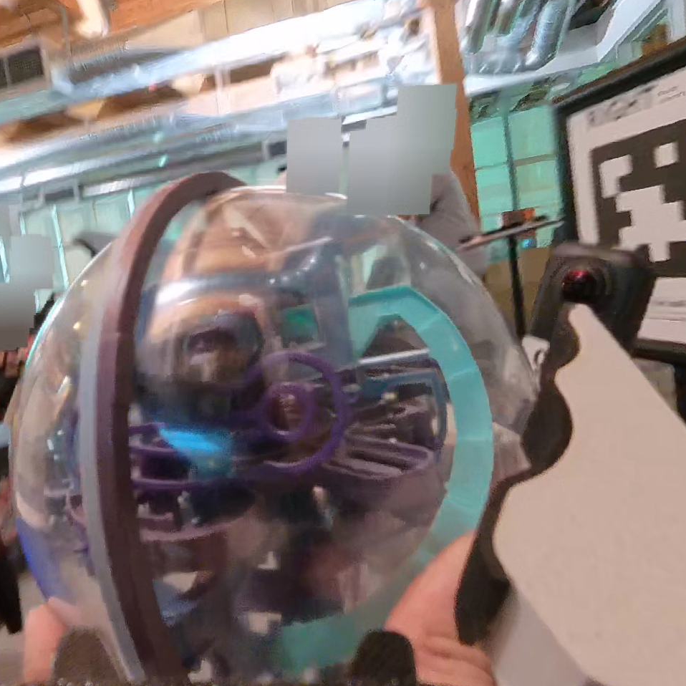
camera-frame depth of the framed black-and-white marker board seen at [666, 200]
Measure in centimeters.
64.5cm
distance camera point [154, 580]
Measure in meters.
0.113m
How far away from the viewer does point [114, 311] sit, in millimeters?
116mm
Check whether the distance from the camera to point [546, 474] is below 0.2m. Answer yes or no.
yes
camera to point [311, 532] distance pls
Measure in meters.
0.130m
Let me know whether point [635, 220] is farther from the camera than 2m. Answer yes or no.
no
